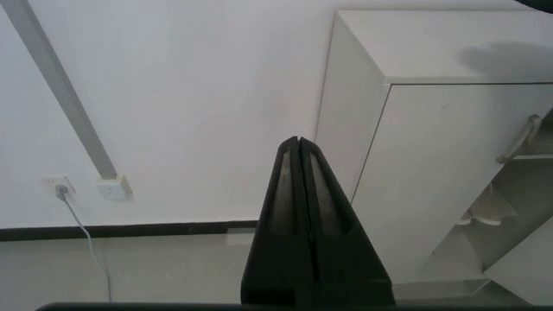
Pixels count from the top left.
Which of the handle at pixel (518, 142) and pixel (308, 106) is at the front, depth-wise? It's the handle at pixel (518, 142).
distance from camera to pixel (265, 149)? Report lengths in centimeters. Roughly 76 cm.
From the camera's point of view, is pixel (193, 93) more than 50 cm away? Yes.
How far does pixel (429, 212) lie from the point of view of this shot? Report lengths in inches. Estimated at 21 in.
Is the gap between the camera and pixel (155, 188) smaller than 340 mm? No.
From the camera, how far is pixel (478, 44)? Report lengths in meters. Approximately 0.39 m.
